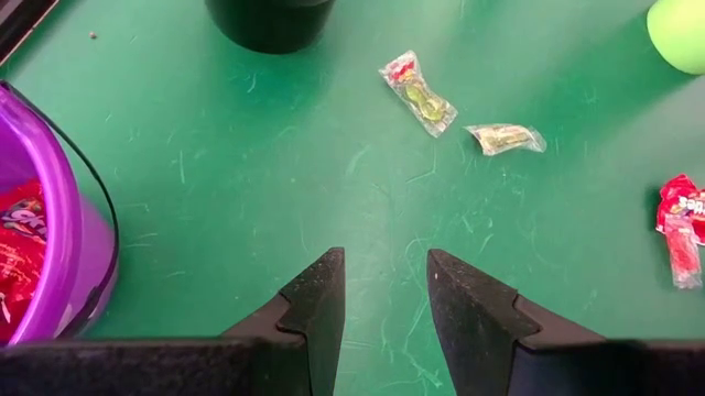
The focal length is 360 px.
### Trimming one side off the image so that the red candy pack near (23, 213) is cut out, which side goes, the left or right?
[A] right
[B] left
[B] left

### To set a cup at the far right of the pair in the image, next to which object should it go, the black cup or the red candy pack?
[A] the black cup
[B] the red candy pack
[A] the black cup

